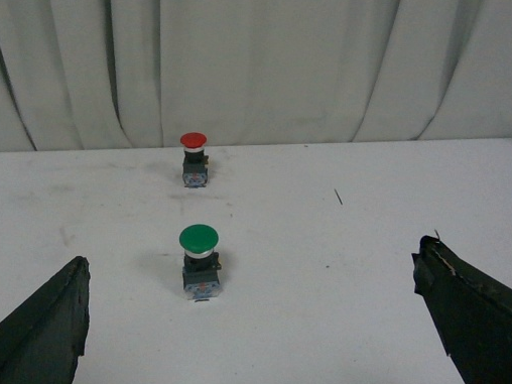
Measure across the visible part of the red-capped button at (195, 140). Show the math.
Physical span ≈ 3.7 cm
Opposite edges: (180, 140), (206, 140)
Span in the image = 206 - 180 = 26 px
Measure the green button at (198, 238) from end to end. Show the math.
Physical span ≈ 3.7 cm
Opposite edges: (183, 246), (215, 230)
Span in the image = √((215 - 183)² + (246 - 230)²) = 36 px
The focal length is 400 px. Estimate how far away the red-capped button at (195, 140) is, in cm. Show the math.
Depth = focal length · physical span / span in the image = 400 · 3.7 / 26 = 56.9 cm
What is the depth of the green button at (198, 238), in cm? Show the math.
Depth = focal length · physical span / span in the image = 400 · 3.7 / 36 = 41.1 cm
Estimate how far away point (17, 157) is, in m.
0.710
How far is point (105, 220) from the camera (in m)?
0.547
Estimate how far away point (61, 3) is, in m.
0.551
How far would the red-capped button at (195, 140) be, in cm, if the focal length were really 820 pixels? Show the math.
Depth = focal length · physical span / span in the image = 820 · 3.7 / 26 = 116.7 cm
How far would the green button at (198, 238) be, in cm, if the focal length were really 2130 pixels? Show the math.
Depth = focal length · physical span / span in the image = 2130 · 3.7 / 36 = 218.9 cm
